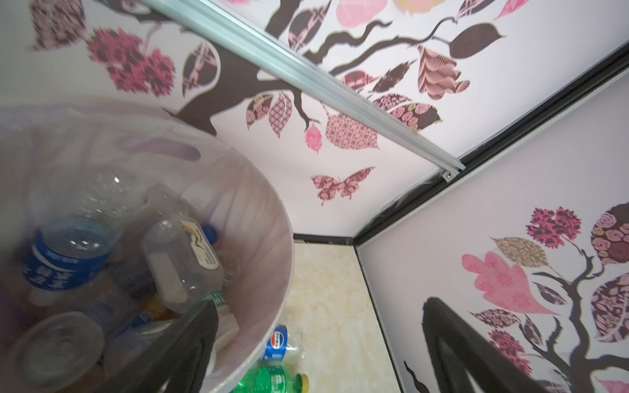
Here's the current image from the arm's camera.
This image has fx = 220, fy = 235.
Question: How far from the camera would you say the spot at pixel (x=297, y=28) is? No need to be exact.
Answer: The spot at pixel (x=297, y=28) sits about 28 cm away.

Question: How far is the spot at pixel (x=461, y=193) from me, looking through this camera? No need to be exact.
Answer: The camera is 63 cm from the spot at pixel (x=461, y=193).

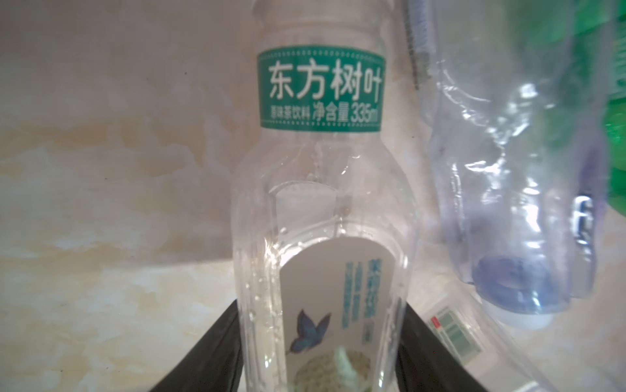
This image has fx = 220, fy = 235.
Question: How far from the camera would you say the spot at pixel (x=195, y=52) is? No need to be exact.
Answer: The spot at pixel (x=195, y=52) sits about 9 cm away.

Question: How far is the spot at pixel (x=101, y=312) from me, looking through this camera? No need to be exact.
Answer: The camera is 11 cm from the spot at pixel (x=101, y=312).

